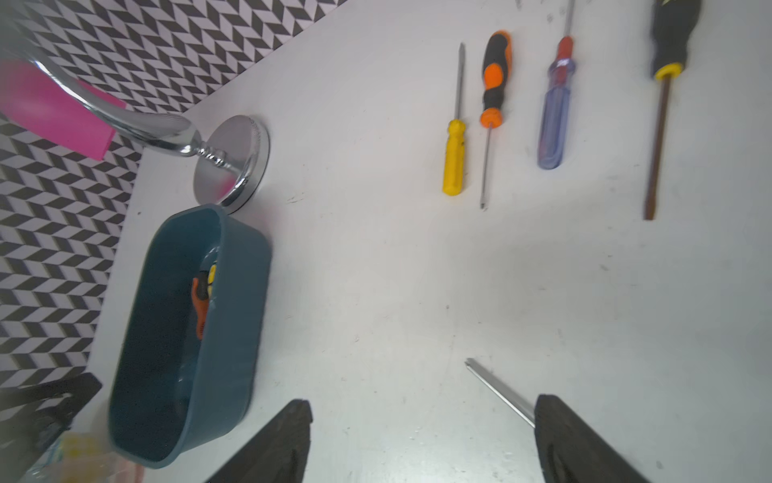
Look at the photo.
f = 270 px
tool tip to the orange-and-black-handled screwdriver at 497,61 along axis (inches) ... 8.4
tool tip to the slim yellow-handled screwdriver at 454,153 along axis (inches) ... 7.4
tool tip to the teal storage box at 181,395 along axis (inches) ... 6.5
the slim yellow-handled screwdriver at 454,153 lateral offset (inches; use signs: + is left) ... -1.5
the teal storage box at 181,395 sideways distance from gripper (inches; count left as positive) ... +11.4
the orange-and-black-handled screwdriver at 497,61 sideways distance from gripper (inches; count left as positive) ... -2.8
